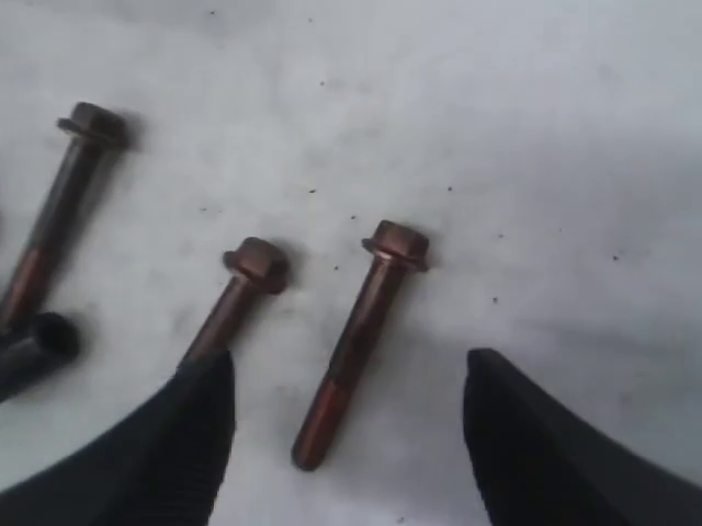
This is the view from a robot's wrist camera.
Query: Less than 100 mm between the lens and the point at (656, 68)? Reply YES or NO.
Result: NO
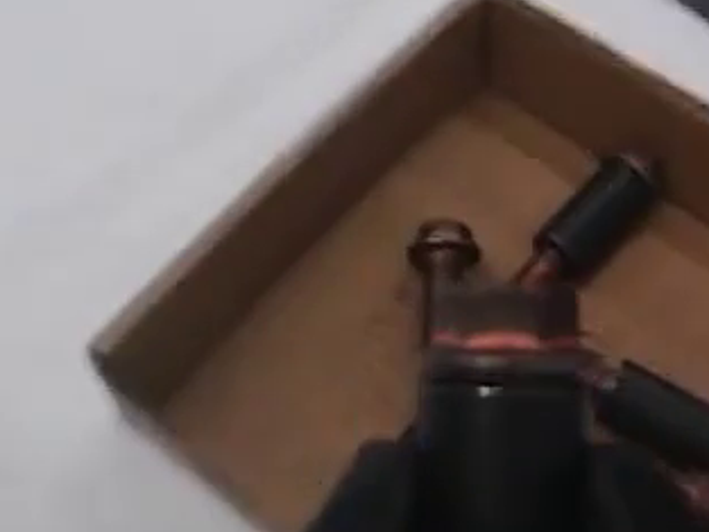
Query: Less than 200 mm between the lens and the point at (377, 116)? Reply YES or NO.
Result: NO
